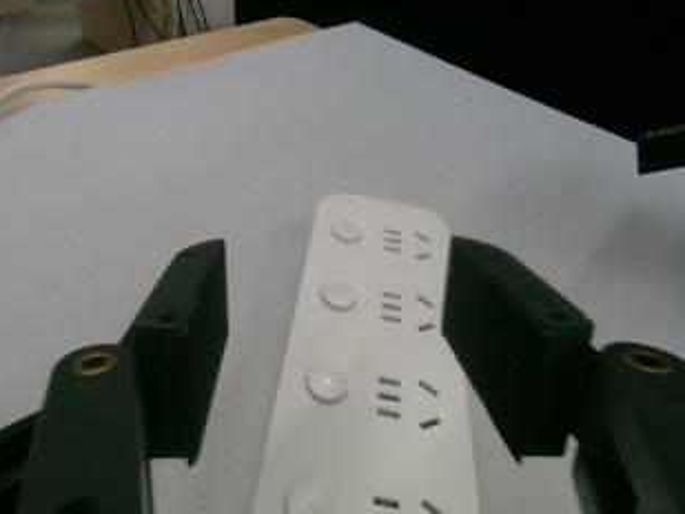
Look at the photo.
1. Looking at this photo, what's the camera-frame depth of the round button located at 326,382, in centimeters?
16.7
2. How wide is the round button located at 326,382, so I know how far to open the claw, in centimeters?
1.4
